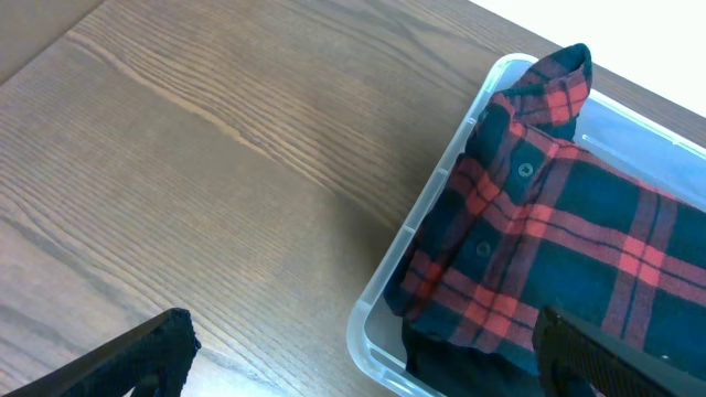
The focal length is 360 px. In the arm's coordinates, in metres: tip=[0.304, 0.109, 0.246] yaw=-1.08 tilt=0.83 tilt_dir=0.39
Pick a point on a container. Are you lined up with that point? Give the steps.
Container: pixel (633, 143)
Spot straight below the gripper: (322, 335)
Error right in the picture ≈ 0.248 m
Error up in the picture ≈ 0.151 m
Picture right, in the arm's axes = (cos(yaw), sin(yaw)) = (cos(-1.08), sin(-1.08)) = (0.471, -0.882)
Picture up, in the arm's axes = (-sin(yaw), cos(yaw)) = (0.882, 0.471)
Move = error right × picture right + error up × picture up = 0.248 × (0.471, -0.882) + 0.151 × (0.882, 0.471) = (0.250, -0.148) m
New position = tip + move = (0.304, 0.109) + (0.250, -0.148) = (0.554, -0.039) m
Length of the move = √(0.250² + (-0.148)²) = 0.291 m
Lined up (within 0.02 m)? 0.291 ≥ 0.02, so no
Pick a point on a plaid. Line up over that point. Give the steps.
Plaid: pixel (547, 232)
Spot straight below the gripper: (322, 335)
Error right in the picture ≈ 0.154 m
Error up in the picture ≈ 0.071 m
Picture right, in the arm's axes = (cos(yaw), sin(yaw)) = (cos(-1.08), sin(-1.08)) = (0.471, -0.882)
Picture up, in the arm's axes = (-sin(yaw), cos(yaw)) = (0.882, 0.471)
Move = error right × picture right + error up × picture up = 0.154 × (0.471, -0.882) + 0.071 × (0.882, 0.471) = (0.135, -0.102) m
New position = tip + move = (0.304, 0.109) + (0.135, -0.102) = (0.439, 0.007) m
Length of the move = √(0.135² + (-0.102)²) = 0.169 m
Lined up already (within 0.02 m)? 0.169 ≥ 0.02, so no
